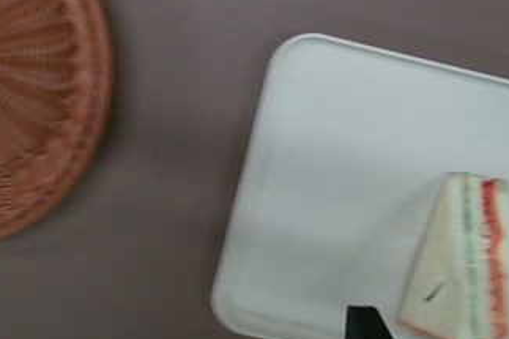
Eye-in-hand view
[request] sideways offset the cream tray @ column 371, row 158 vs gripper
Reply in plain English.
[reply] Measured sideways from the fingers, the position of the cream tray is 142 mm to the right.
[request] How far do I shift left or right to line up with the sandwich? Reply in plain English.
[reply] Lining my fingers up with the sandwich takes a sideways move of 203 mm to the right.
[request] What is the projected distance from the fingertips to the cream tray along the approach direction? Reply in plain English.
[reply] Looking down the gripper's axis, the fingertips are behind the cream tray by 342 mm.
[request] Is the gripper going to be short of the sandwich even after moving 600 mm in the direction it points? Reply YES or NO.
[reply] NO
